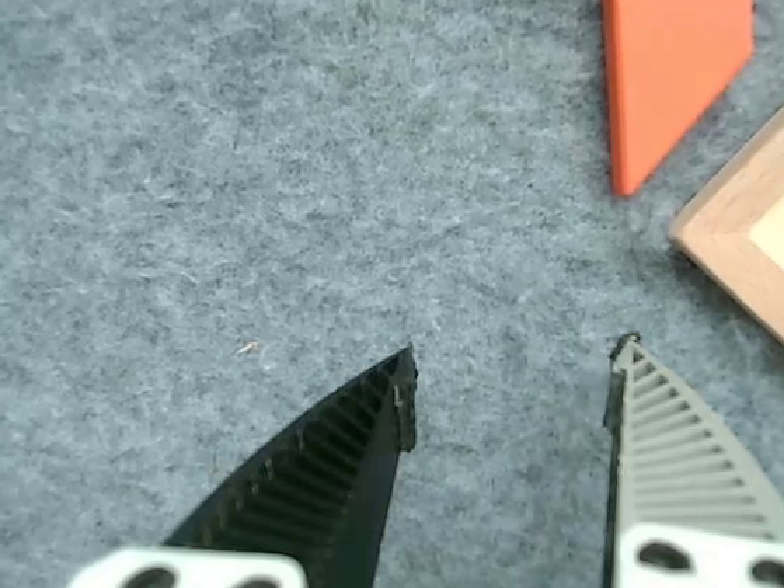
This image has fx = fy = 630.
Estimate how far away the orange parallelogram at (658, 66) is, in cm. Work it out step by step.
Real size ≈ 2.5 cm
Endpoints: (606, 67), (743, 65)
Apparent size = √((743 − 606)² + (67 − 65)²) = 137 px
Depth = focal length × real size ÷ apparent size = 630 × 2.5 ÷ 137 = 11.5 cm
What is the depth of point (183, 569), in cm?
7.2
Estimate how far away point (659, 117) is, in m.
0.119
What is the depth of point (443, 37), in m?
0.127
